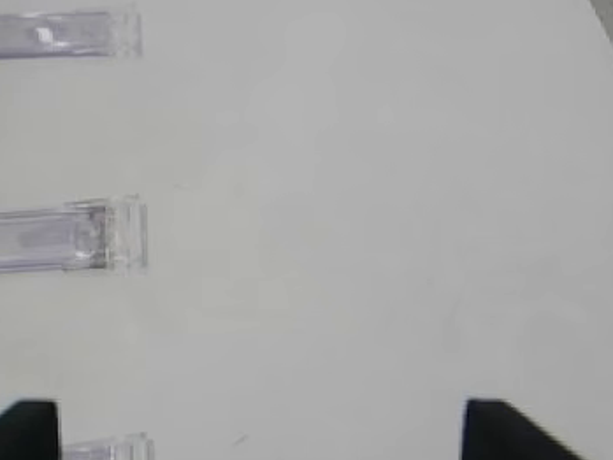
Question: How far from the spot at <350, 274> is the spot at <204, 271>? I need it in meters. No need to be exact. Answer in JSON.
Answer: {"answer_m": 0.07}

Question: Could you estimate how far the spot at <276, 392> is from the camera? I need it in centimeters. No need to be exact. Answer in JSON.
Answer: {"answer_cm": 35}

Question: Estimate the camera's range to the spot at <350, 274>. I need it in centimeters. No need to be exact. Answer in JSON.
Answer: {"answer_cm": 40}

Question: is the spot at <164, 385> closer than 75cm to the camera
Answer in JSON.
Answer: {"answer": true}

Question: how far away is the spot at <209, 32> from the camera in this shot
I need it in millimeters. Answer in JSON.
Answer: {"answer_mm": 499}

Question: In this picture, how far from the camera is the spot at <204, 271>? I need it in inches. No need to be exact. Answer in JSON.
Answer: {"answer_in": 15}

